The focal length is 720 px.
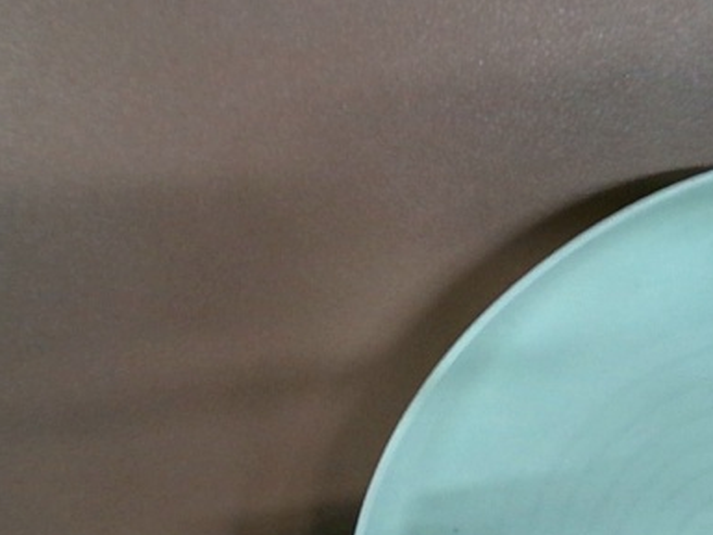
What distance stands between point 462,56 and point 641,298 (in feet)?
0.186

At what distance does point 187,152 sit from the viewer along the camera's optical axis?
0.136 m

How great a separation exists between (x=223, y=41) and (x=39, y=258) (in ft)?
0.174

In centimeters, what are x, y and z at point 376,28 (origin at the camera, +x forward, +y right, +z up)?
(13.4, 0.4, 4.3)

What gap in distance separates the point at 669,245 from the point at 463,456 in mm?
56

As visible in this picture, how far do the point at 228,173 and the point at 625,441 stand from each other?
0.094m

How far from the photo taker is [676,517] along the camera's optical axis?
0.477 feet

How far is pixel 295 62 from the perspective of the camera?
13.4cm

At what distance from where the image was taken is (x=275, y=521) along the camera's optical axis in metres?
0.150

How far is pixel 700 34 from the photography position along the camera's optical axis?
0.453 feet

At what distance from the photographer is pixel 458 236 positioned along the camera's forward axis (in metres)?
0.142

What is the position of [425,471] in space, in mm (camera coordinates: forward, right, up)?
(138, 14, -40)

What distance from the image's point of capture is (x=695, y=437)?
5.60 inches

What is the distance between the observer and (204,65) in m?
0.133

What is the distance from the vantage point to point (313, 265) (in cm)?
14.1

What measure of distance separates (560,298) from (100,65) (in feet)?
0.307

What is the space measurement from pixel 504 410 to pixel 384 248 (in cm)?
3.9

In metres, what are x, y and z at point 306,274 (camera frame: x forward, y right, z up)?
(0.141, -0.010, -0.002)
